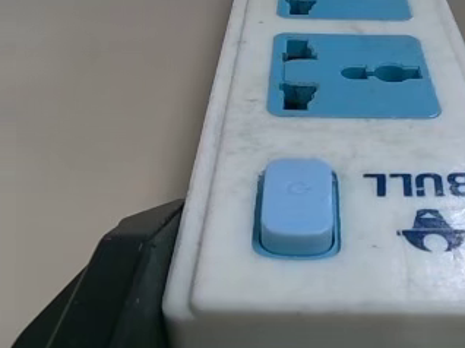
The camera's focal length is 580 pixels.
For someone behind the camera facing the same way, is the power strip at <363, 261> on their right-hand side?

yes

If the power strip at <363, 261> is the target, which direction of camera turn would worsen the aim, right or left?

left

